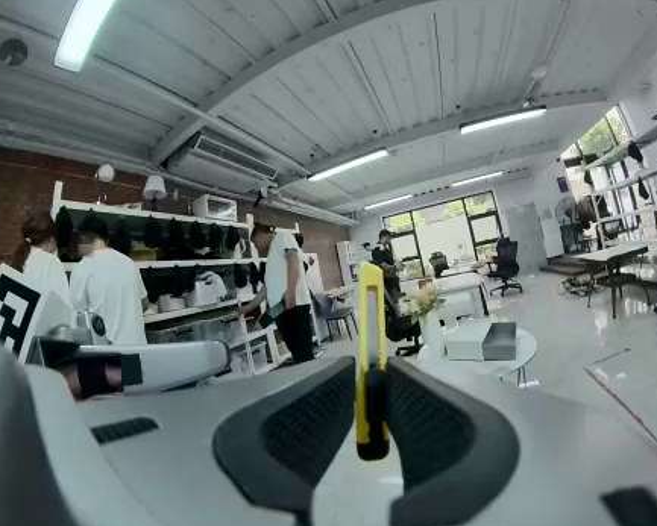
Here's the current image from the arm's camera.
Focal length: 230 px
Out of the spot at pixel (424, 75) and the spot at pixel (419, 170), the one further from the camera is the spot at pixel (419, 170).
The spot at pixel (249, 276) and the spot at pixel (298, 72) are 2.23 m apart.
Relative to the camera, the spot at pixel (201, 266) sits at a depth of 2.19 m.
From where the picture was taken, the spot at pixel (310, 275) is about 3.93 m away.
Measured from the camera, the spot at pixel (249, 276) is 2.73 m away.
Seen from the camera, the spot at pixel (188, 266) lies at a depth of 2.06 m.
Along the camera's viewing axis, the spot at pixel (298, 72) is 1.73 m out.
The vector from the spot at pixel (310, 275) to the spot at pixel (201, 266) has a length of 1.99 m.
